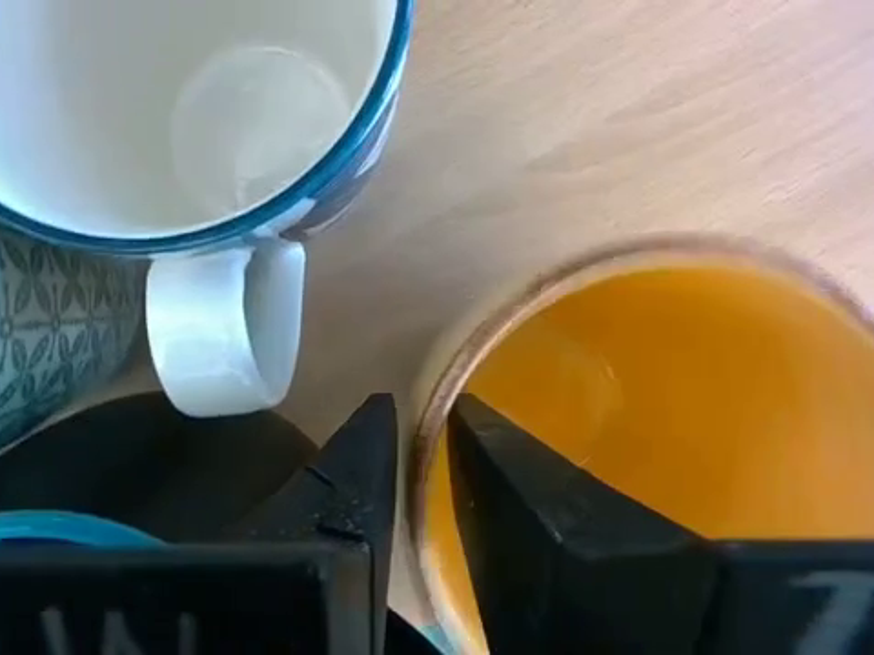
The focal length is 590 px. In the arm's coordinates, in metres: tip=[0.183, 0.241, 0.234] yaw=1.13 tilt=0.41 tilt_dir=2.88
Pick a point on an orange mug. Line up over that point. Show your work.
Orange mug: pixel (691, 437)
Where the gripper would land: (433, 428)
Gap right in the image ≈ 0.066 m
Gap up in the image ≈ -0.007 m
Image right, in the arm's axes = (cos(yaw), sin(yaw)) = (cos(1.13), sin(1.13)) = (0.427, 0.904)
Image up, in the arm's axes = (-sin(yaw), cos(yaw)) = (-0.904, 0.427)
Move = gap right · image right + gap up · image up = 0.066 · (0.427, 0.904) + (-0.007) · (-0.904, 0.427) = (0.035, 0.057) m
New position = tip + move = (0.183, 0.241) + (0.035, 0.057) = (0.218, 0.298) m
Length of the move = √(0.035² + 0.057²) = 0.067 m
Lined up before the move (within 0.02 m)? 0.067 ≥ 0.02, so no
